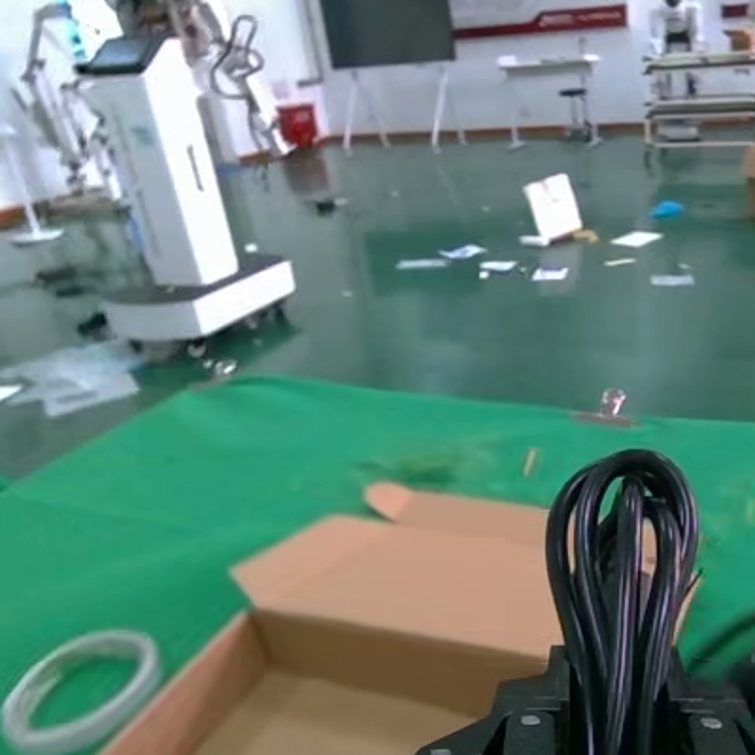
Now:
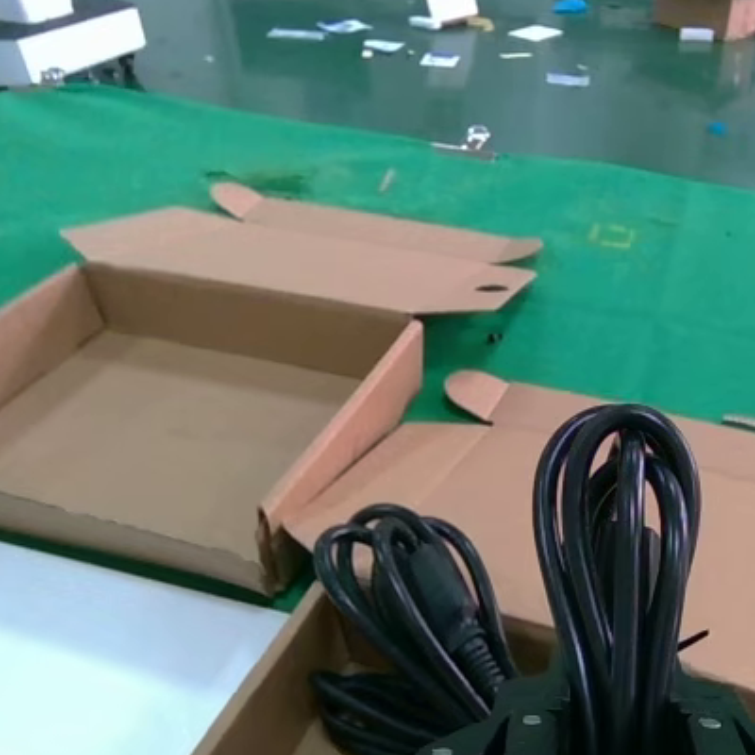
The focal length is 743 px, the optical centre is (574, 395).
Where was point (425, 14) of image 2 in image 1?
[534, 233]
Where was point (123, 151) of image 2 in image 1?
[284, 447]
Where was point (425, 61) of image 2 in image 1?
[536, 276]
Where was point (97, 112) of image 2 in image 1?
[261, 404]
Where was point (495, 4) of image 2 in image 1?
[594, 210]
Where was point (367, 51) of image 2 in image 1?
[483, 273]
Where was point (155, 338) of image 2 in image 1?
[317, 680]
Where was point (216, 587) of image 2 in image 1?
out of view
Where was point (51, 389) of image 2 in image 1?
out of view
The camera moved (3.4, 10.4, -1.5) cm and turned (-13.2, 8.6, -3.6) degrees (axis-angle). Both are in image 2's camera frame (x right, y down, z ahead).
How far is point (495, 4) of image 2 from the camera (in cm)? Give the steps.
In image 1: (594, 210)
Lens distortion: small
With the camera's turn undone = (594, 210) rotated by (13.2, -8.6, 3.6) degrees = (497, 10)
Disparity in y = 10 - 4 = 6 px, too small to triangulate
Depth ≈ 457.3 cm
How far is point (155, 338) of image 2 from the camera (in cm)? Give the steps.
In image 1: (317, 680)
Lens distortion: small
With the camera's turn undone = (317, 680) rotated by (13.2, -8.6, 3.6) degrees = (191, 489)
Disparity in y = 489 - 338 = 151 px
Pixels from centre = 489 - 395 = 94 px
Depth = (focal length * move down - pixels from centre * move ahead) / disparity = (743 * 10.4 - 94 * (-1.5)) / 151 = (7727.2 - (-141)) / 151 = 7868.2 / 151 = 52.1 cm
